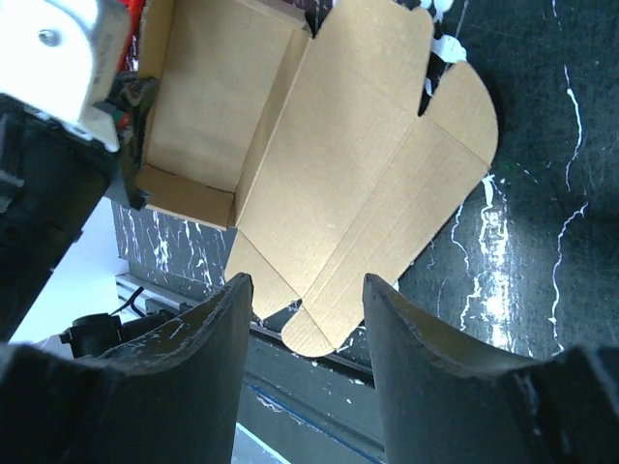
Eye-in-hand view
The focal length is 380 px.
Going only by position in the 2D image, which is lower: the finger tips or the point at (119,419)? the point at (119,419)
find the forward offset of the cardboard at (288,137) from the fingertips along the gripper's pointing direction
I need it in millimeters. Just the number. 176
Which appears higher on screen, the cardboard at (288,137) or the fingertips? the cardboard at (288,137)
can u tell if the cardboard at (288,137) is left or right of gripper left
